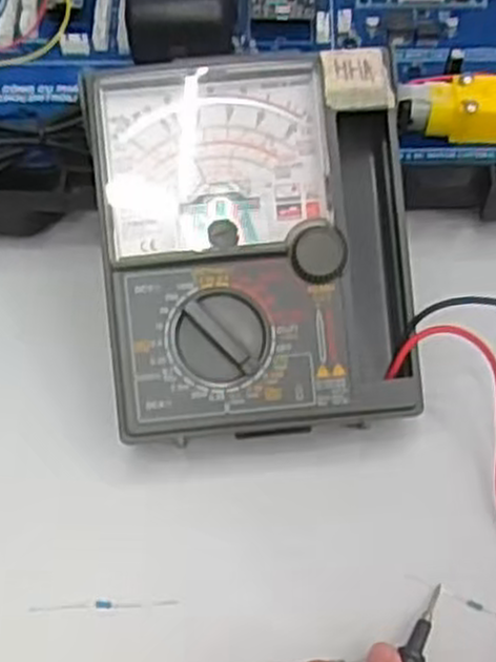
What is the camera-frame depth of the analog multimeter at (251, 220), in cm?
34.5
